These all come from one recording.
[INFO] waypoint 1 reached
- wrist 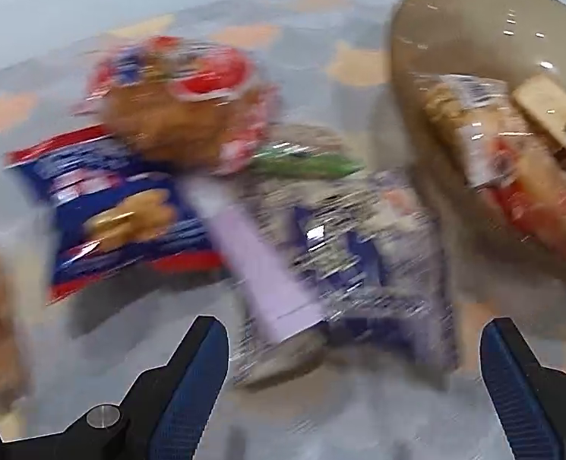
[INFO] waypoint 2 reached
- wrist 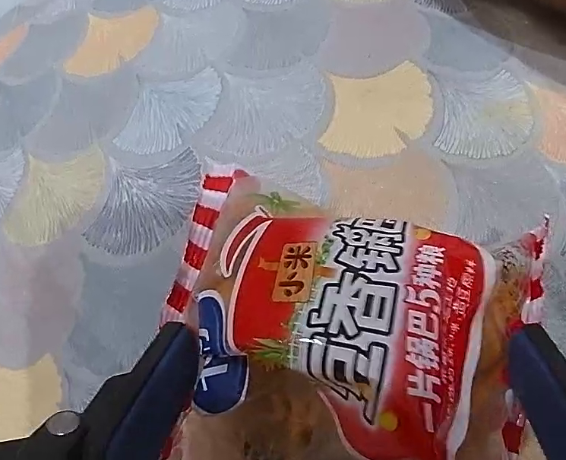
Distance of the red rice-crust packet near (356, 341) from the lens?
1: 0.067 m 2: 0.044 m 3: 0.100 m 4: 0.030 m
3
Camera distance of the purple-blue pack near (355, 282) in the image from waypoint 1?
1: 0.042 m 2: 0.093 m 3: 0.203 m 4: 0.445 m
3
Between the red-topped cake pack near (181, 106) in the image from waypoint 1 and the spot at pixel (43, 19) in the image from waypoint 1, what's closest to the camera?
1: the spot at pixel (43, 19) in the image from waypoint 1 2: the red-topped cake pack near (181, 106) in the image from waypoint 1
2
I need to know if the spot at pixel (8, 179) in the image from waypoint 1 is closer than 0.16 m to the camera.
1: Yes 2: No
2
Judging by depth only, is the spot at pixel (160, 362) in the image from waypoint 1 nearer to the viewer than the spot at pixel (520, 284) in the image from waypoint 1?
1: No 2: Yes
2
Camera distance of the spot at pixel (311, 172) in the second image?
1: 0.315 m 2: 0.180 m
2
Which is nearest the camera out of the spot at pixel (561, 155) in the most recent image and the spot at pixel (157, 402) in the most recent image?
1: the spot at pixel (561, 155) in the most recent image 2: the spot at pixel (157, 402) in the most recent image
2
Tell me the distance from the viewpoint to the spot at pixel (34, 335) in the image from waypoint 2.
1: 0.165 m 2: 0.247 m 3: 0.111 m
1
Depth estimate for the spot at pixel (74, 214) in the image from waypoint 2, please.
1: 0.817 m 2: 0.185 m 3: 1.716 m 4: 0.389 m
2
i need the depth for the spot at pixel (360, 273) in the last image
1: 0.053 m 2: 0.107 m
2
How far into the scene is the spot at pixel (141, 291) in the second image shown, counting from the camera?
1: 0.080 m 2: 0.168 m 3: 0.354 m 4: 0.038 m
2
